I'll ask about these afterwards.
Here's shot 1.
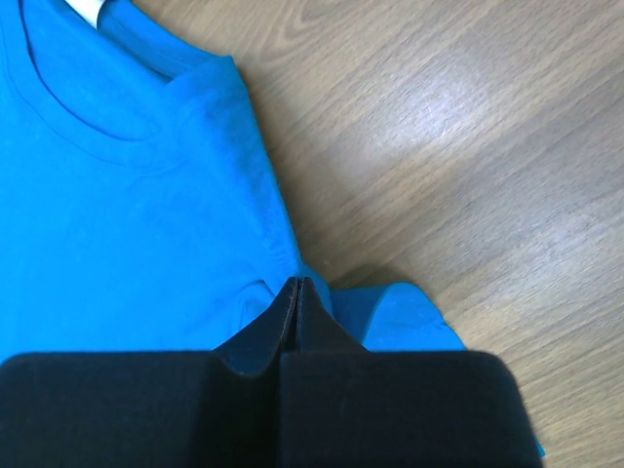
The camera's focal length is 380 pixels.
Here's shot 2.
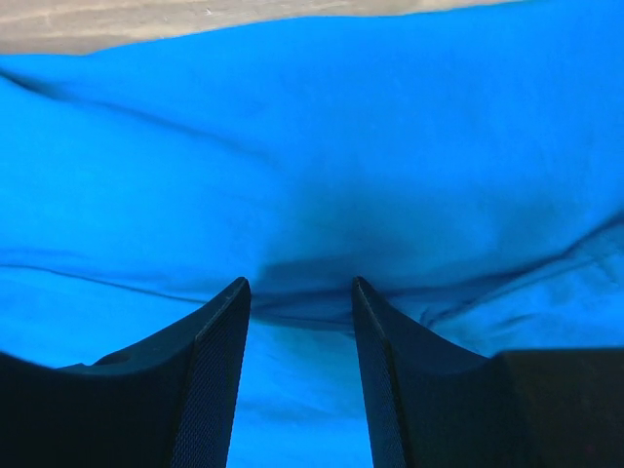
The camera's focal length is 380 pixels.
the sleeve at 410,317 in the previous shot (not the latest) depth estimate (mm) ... 201
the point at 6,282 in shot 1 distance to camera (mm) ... 282
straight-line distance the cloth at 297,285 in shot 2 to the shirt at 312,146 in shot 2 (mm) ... 56
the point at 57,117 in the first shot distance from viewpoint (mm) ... 241
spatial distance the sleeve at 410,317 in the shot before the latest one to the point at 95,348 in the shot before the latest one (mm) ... 227
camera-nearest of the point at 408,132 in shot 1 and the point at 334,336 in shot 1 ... point at 334,336 in shot 1
